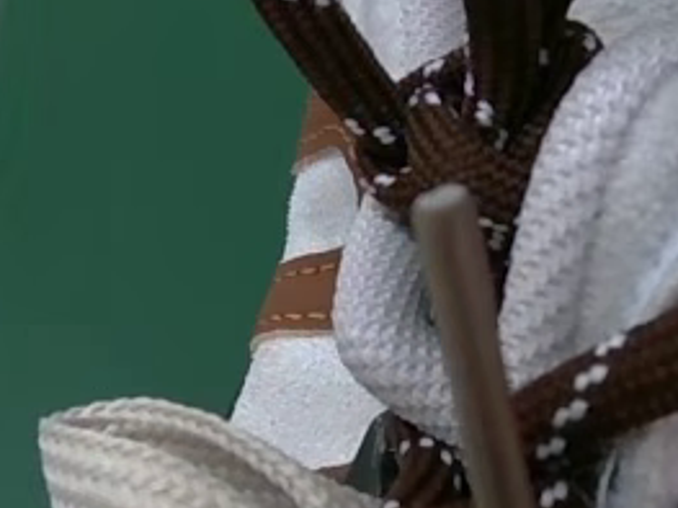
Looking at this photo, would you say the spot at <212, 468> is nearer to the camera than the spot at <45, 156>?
Yes.

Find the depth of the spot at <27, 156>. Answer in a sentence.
The spot at <27, 156> lies at roughly 8 inches from the camera.

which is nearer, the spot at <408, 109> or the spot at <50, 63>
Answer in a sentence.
Out of the spot at <408, 109> and the spot at <50, 63>, closest to the camera is the spot at <408, 109>.

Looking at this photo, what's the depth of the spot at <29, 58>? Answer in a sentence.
Relative to the camera, the spot at <29, 58> sits at a depth of 8 inches.

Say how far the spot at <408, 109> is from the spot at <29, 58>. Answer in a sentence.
As the crow flies, the spot at <408, 109> to the spot at <29, 58> is 6 inches.

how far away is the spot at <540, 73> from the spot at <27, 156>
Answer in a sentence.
The spot at <27, 156> and the spot at <540, 73> sit about 6 inches from each other.

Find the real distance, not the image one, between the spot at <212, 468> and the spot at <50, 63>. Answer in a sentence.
The Euclidean distance from the spot at <212, 468> to the spot at <50, 63> measures 6 inches.

